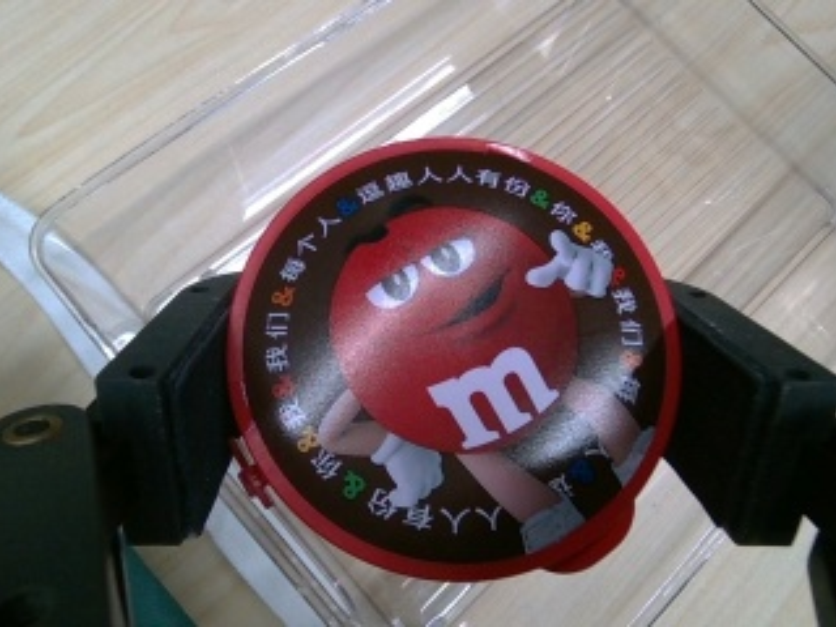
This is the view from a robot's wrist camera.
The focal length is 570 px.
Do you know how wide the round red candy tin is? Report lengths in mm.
about 56mm
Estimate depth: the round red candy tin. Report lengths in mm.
about 69mm
